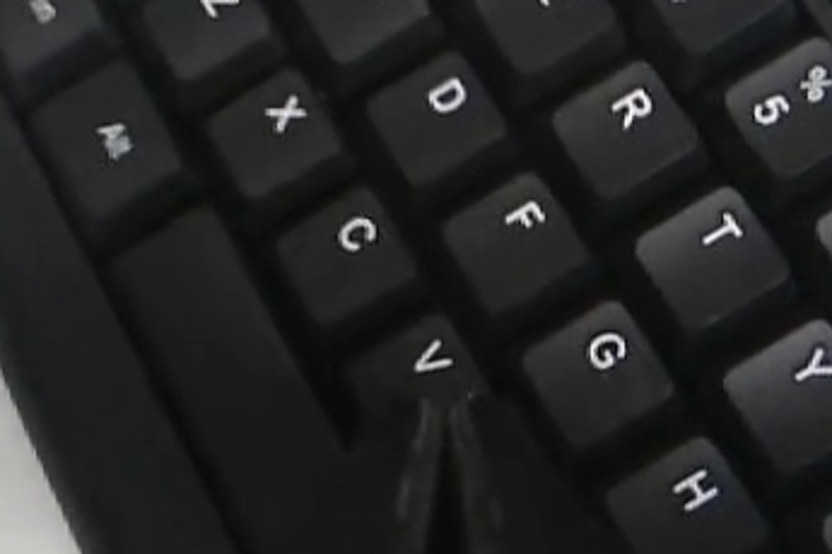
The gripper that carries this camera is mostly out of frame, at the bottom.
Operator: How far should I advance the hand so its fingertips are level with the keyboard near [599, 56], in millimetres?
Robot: 44 millimetres
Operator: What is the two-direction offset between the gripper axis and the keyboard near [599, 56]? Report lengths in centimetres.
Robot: right by 2.0 centimetres, up by 4.1 centimetres
